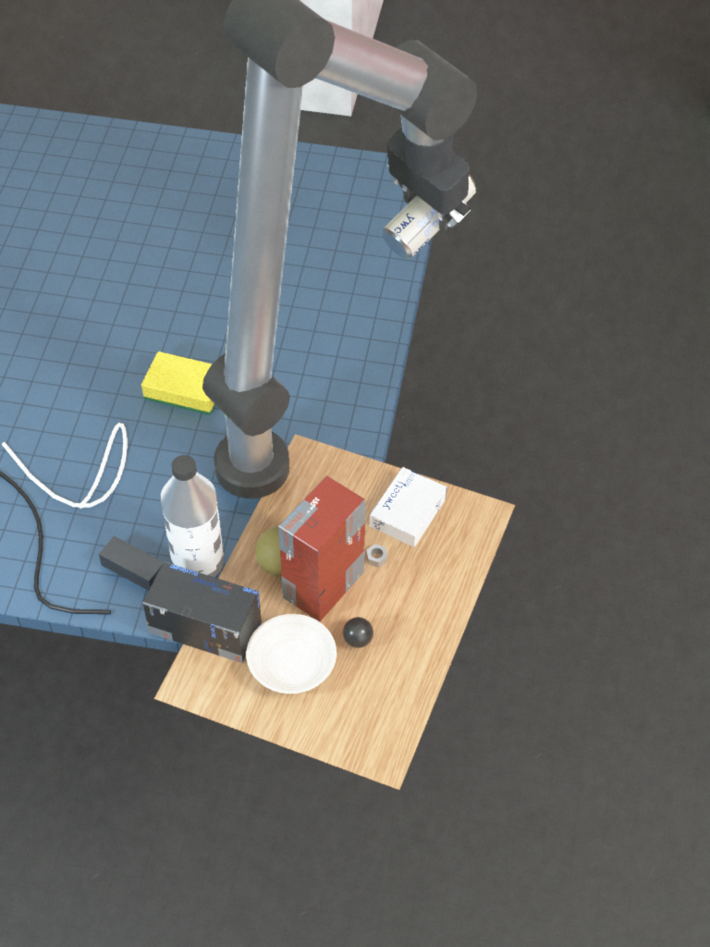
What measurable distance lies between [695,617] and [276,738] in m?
1.070

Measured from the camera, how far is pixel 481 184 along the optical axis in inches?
128.63

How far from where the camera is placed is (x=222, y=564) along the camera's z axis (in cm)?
195.7

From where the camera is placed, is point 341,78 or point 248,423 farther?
point 248,423

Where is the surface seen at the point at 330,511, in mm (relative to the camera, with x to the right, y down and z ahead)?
(-30, 47, 1806)

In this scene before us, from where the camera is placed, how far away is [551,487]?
2.779 meters

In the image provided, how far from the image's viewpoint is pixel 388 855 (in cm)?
235.1

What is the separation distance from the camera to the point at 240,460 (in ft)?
6.524

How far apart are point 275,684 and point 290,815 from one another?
0.618 metres

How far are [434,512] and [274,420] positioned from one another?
0.259 metres

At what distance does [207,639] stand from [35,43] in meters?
2.186

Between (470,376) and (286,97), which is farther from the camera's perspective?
(470,376)

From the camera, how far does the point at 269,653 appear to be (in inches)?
73.94

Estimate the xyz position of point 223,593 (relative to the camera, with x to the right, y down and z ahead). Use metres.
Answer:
(-0.166, 0.151, 1.845)

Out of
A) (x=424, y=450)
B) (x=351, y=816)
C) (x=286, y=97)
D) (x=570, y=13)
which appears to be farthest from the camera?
(x=570, y=13)

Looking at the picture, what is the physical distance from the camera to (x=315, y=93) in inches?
132.27

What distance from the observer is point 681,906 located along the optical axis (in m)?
2.305
